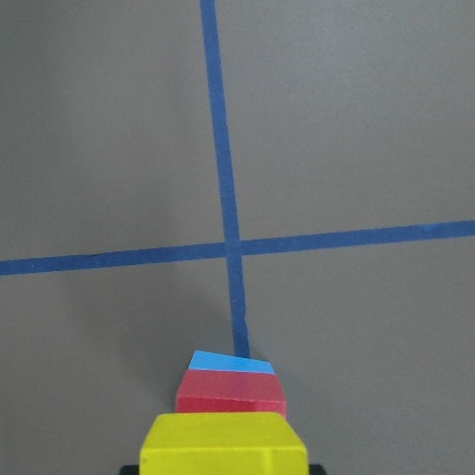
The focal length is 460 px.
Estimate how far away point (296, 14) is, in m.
0.30
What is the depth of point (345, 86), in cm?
30.1
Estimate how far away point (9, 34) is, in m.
0.32
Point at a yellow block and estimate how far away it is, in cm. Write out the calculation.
Location: (190, 442)
Edges: (143, 443), (303, 443)
Apparent span = 303 - 143 = 160 px
True span ~ 5.2 cm
Depth = focal length * true span / apparent span = 460 * 5.2 / 160 = 14.9 cm
